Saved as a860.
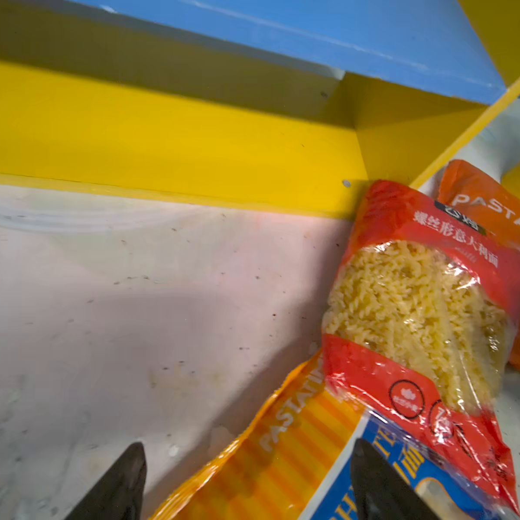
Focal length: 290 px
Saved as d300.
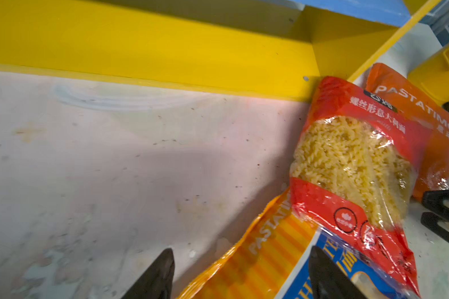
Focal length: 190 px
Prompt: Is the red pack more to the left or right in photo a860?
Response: right

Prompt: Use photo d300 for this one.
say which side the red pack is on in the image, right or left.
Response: right

